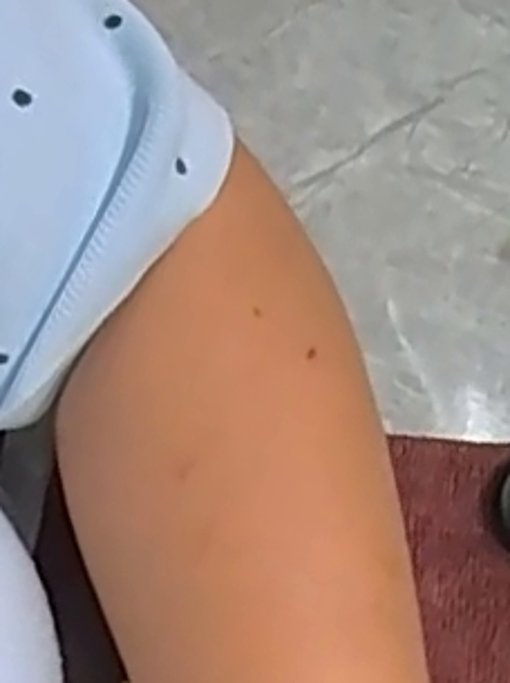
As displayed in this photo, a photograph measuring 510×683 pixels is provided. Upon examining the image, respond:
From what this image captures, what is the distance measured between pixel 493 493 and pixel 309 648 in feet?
0.42

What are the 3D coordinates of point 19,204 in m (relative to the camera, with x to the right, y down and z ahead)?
(-0.048, -0.028, 0.265)

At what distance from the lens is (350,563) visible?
272mm

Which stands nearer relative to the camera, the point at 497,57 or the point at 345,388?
the point at 345,388

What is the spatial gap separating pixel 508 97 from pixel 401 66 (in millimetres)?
44

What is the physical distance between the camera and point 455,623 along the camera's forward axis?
0.35 meters

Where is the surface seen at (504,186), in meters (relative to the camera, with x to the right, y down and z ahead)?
(0.089, -0.055, 0.440)

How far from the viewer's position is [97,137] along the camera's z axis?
277 millimetres

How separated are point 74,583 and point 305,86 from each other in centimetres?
22.5

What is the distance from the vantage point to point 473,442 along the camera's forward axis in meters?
0.38

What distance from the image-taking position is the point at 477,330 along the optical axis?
0.41 metres

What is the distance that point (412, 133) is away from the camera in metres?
0.46

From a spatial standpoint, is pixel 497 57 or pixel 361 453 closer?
pixel 361 453

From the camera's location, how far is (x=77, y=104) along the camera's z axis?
0.902 ft

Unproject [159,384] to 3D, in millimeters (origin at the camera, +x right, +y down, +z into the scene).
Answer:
(-21, 10, 279)

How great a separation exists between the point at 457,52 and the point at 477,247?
0.299ft

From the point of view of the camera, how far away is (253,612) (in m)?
0.26

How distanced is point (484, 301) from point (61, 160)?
191 mm

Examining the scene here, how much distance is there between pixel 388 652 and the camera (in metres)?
0.27

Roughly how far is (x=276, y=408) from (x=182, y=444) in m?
0.02
